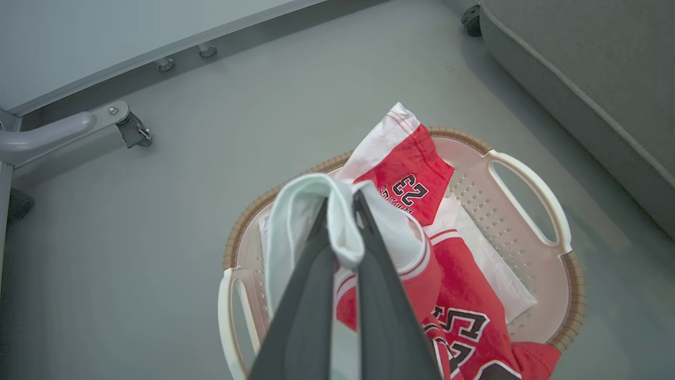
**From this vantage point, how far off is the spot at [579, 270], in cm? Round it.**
I'd estimate 21 cm.

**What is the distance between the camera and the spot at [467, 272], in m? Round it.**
0.26 m from the camera.

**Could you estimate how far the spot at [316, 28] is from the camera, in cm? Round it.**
59 cm from the camera.

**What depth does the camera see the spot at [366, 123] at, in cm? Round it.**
The spot at [366, 123] sits about 47 cm away.

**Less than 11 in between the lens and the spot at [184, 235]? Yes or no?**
No

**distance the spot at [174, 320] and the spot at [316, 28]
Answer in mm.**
They're about 629 mm apart.

